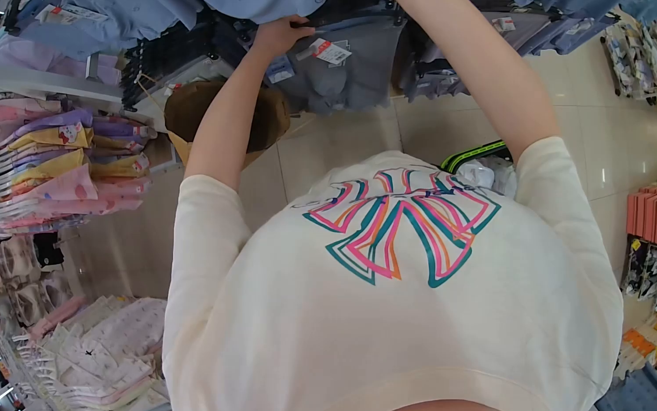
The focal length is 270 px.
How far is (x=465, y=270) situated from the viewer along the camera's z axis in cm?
16.9

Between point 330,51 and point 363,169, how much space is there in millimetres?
274

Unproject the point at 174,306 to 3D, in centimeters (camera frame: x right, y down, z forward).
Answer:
(-12.6, 8.2, 18.3)

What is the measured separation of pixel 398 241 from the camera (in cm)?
20.0

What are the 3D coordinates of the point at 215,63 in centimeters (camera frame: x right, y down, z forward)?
(-23.2, -28.6, 45.8)

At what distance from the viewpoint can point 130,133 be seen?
0.850 metres

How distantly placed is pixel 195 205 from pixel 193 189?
2.0cm

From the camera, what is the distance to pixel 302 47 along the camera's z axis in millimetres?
426

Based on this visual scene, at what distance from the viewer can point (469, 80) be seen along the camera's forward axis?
0.218 metres

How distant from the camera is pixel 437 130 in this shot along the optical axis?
1.244m

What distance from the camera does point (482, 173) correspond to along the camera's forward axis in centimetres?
85.8

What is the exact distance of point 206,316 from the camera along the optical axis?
170 mm

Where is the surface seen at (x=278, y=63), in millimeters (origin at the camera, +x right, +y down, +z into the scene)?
(-97, -266, 453)

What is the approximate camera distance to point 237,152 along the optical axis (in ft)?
0.981

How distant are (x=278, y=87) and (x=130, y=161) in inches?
29.16
